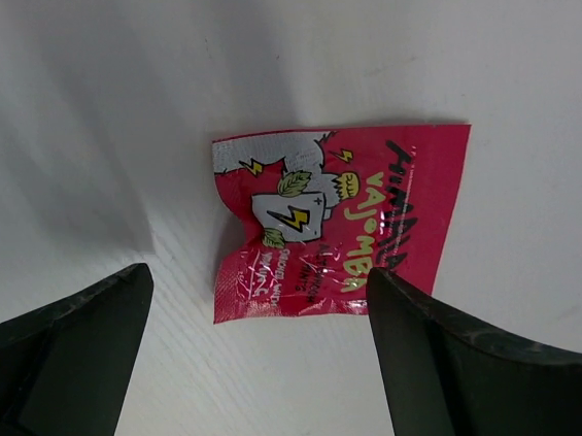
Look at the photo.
In the real scene, pixel column 411, row 245 and pixel column 165, row 156 are separated by 113 mm, point to point.
In the real scene, pixel column 364, row 48 and pixel column 98, row 295 are separated by 119 mm, point to point.
In the real scene, pixel column 316, row 221 and pixel column 484, row 400 are separated by 97 mm, point to point.
Between pixel column 165, row 156 and pixel column 106, row 319, the more distant from the lens is pixel column 165, row 156.
